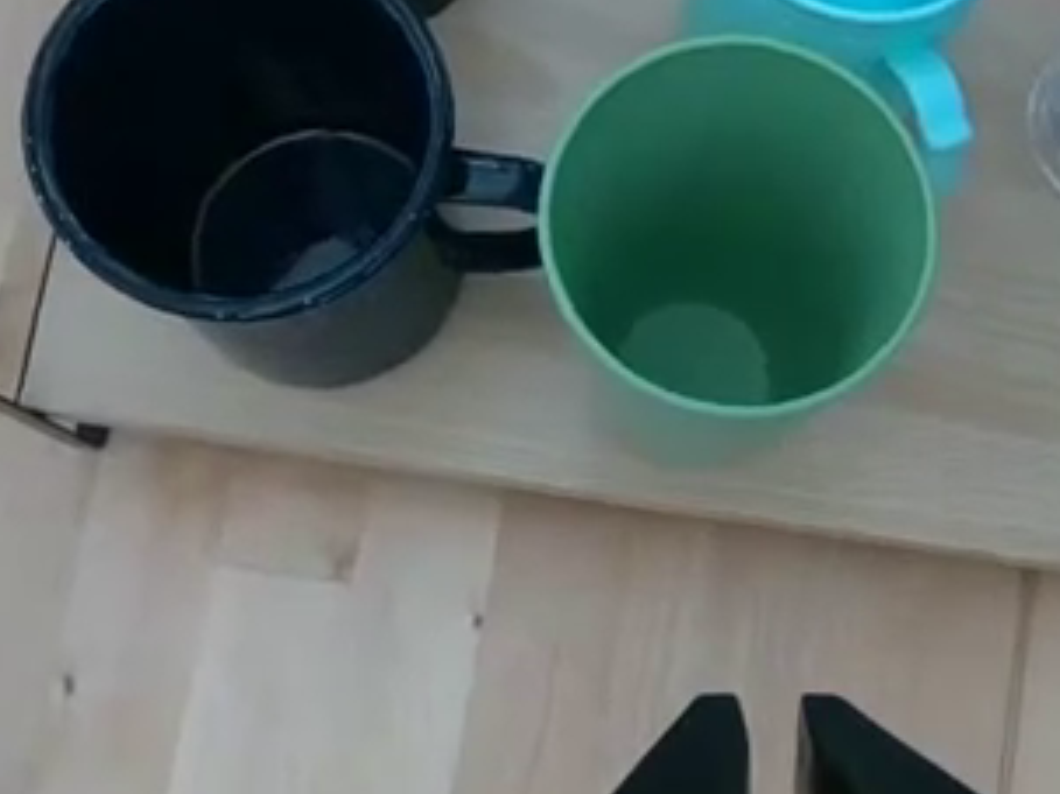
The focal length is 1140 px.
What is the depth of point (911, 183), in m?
0.249
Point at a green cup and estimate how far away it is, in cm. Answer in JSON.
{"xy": [736, 211], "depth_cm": 31.0}
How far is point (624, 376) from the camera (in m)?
0.233
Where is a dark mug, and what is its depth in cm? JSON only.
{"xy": [246, 162], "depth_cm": 35.6}
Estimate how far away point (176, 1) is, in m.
0.287
